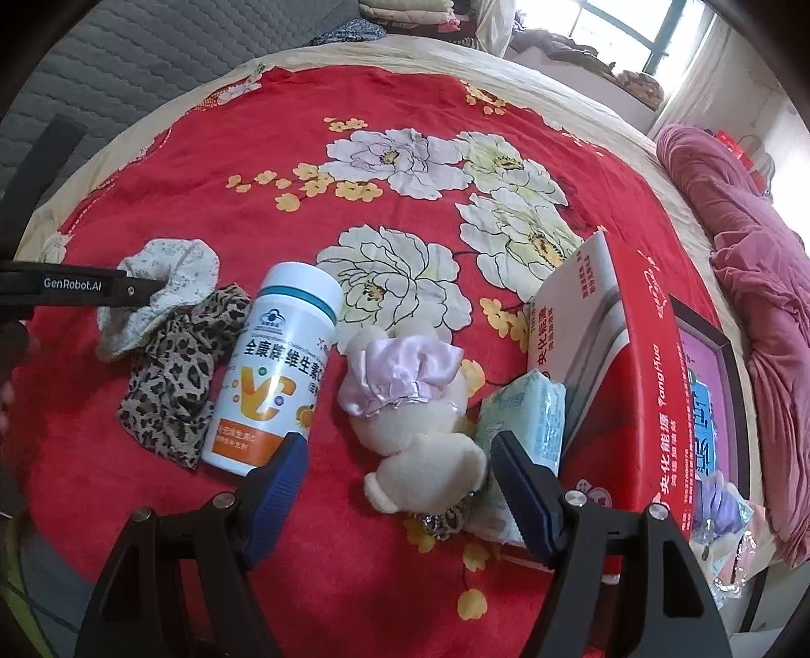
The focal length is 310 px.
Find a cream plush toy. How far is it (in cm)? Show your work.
Location: (403, 392)
Opposite edges: (354, 431), (466, 406)
Span in the image = sqrt((466 - 354)**2 + (431 - 406)**2) = 115 px
Real span ~ 5.7 cm
Distance = focal length * real span / span in the image = 310 * 5.7 / 115 = 15.4 cm
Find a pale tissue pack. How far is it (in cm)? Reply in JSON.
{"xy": [530, 407], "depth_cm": 12.5}
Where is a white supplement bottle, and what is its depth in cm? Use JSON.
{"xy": [277, 366], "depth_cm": 12.8}
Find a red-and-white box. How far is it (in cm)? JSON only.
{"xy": [603, 330], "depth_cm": 12.4}
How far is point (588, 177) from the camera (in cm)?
35.7
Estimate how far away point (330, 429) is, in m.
0.156
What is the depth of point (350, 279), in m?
0.197
